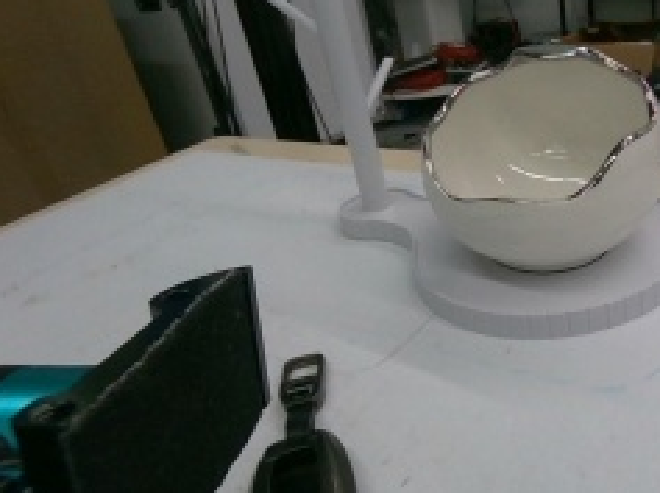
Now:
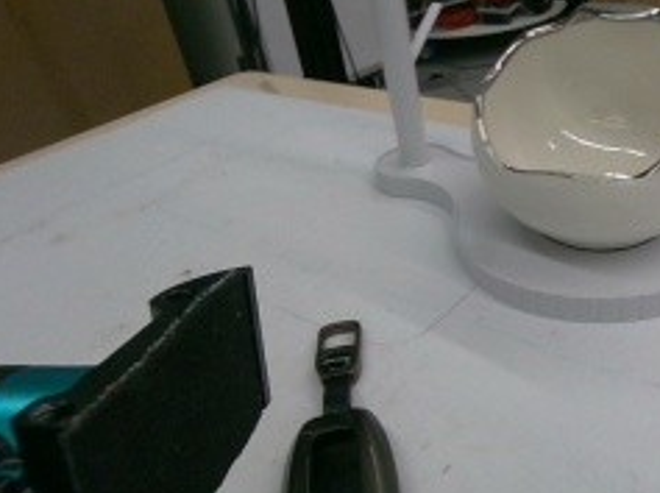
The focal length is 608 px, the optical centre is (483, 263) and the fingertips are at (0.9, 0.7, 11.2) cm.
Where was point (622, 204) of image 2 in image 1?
[561, 225]
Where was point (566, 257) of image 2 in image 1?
[518, 281]
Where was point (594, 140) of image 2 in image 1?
[539, 172]
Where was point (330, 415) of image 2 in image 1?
[293, 438]
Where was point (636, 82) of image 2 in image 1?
[572, 115]
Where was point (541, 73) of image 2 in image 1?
[485, 114]
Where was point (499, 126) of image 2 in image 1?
[451, 164]
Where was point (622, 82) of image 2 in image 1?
[560, 116]
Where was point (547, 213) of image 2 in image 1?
[495, 239]
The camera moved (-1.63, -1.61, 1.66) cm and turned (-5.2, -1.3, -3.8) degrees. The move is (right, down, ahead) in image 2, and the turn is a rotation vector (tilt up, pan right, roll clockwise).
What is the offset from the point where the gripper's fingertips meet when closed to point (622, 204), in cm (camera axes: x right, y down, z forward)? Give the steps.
In image 1: (561, 225)
Lens distortion: small
Without the rotation = (561, 225) rotated by (5.2, 1.3, 3.8) degrees = (580, 175)
Disparity in x = 580 − 622 = -42 px
Pixels from centre = 580 − 483 = 97 px
Depth = (focal length × move right − pixels from centre × move ahead) ÷ disparity = (608 × (-1.63) − 97 × 1.66) ÷ (-42) = (-991.04 − 161.02) ÷ (-42) = -1152.06 ÷ (-42) = 27.4 cm
Right of the camera = (x − centre x) × depth ÷ focal length = (622 − 483) × 27.4 ÷ 608 = 6.3 cm
Down from the camera = (y − centre y) × depth ÷ focal length = (204 − 263) × 27.4 ÷ 608 = -2.7 cm
Offset = (right, down, depth) − fingertips = (6.3, -2.7, 27.4) − (0.9, 0.7, 11.2) = (5.4, -3.4, 16.2) cm
Between the fingers? no
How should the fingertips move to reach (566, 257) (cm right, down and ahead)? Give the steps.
In image 1: (518, 281)
Lens distortion: small
Without the rotation = (518, 281) rotated by (5.2, 1.3, 3.8) degrees = (532, 229)
Disparity in x = 532 − 566 = -34 px
Pixels from centre = 532 − 483 = 49 px
Depth = (focal length × move right − pixels from centre × move ahead) ÷ disparity = (608 × (-1.63) − 49 × 1.66) ÷ (-34) = (-991.04 − 81.34) ÷ (-34) = -1072.38 ÷ (-34) = 31.5 cm
Right of the camera = (x − centre x) × depth ÷ focal length = (566 − 483) × 31.5 ÷ 608 = 4.3 cm
Down from the camera = (y − centre y) × depth ÷ focal length = (257 − 263) × 31.5 ÷ 608 = -0.3 cm
Offset = (right, down, depth) − fingertips = (4.3, -0.3, 31.5) − (0.9, 0.7, 11.2) = (3.4, -1.0, 20.3) cm
Between the fingers? no
